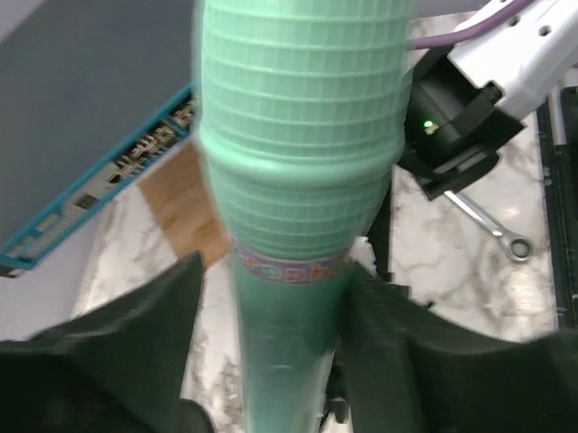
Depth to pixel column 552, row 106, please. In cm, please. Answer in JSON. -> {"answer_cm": 55.3}
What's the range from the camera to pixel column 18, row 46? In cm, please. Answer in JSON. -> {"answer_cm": 45.7}
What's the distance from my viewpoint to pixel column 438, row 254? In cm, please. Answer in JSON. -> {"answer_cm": 52.6}
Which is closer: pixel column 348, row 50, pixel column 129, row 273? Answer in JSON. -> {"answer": "pixel column 348, row 50"}
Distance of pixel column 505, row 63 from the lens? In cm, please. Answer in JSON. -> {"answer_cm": 22.7}
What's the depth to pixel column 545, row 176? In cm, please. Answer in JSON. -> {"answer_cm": 52.1}
